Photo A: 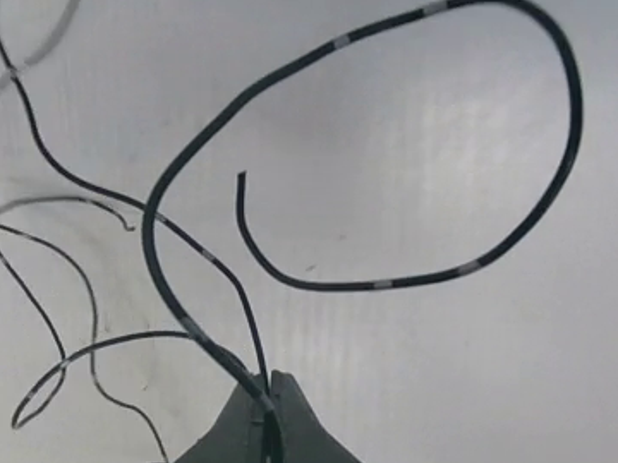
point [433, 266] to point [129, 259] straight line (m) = 0.115
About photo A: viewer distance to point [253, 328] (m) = 0.260
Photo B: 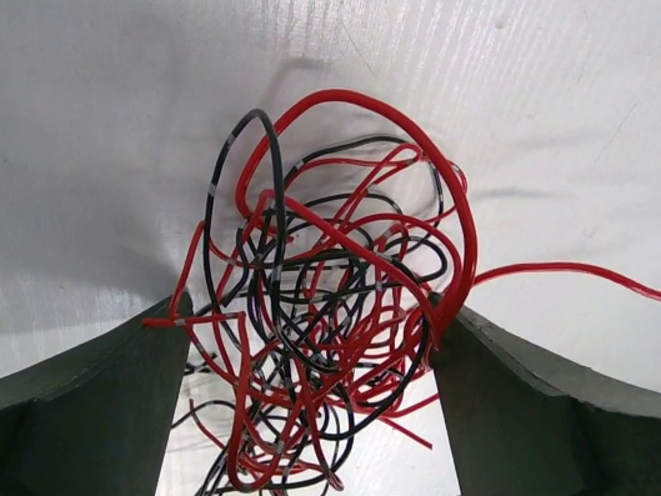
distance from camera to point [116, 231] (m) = 0.123
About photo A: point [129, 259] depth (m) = 0.255
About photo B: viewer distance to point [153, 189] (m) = 0.120
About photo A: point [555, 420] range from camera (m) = 0.262
